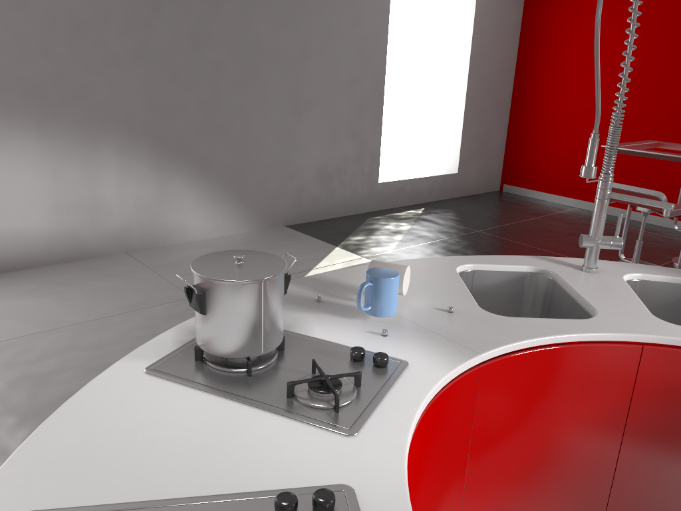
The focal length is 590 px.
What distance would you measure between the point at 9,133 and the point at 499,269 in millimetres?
3416

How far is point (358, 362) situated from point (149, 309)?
265cm

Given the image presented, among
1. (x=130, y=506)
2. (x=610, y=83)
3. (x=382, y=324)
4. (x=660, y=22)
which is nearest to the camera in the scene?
(x=130, y=506)

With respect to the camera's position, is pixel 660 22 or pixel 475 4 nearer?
pixel 660 22

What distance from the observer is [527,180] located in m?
7.31

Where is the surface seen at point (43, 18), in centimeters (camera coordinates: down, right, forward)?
(-153, -192, 381)

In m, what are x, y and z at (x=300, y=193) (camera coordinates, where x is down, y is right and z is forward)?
(-0.58, -0.37, 5.55)

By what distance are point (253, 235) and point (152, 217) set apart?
0.90 m

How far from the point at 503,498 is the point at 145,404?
0.96 meters

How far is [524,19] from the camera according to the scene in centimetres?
698

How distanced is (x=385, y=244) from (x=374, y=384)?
157 inches

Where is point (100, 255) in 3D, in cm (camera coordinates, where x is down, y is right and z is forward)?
(0, -181, 446)

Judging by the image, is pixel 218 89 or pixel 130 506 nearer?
pixel 130 506

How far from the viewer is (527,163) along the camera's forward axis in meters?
7.27

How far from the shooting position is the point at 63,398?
2623 mm

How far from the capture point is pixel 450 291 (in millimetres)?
1651

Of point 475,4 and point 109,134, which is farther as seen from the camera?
point 475,4

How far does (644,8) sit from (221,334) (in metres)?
6.43

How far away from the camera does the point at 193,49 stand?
451 cm

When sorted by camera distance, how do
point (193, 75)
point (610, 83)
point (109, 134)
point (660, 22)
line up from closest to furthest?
point (109, 134) < point (193, 75) < point (660, 22) < point (610, 83)

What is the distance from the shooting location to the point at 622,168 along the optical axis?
640 cm

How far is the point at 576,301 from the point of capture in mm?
1678

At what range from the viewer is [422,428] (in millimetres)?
1120
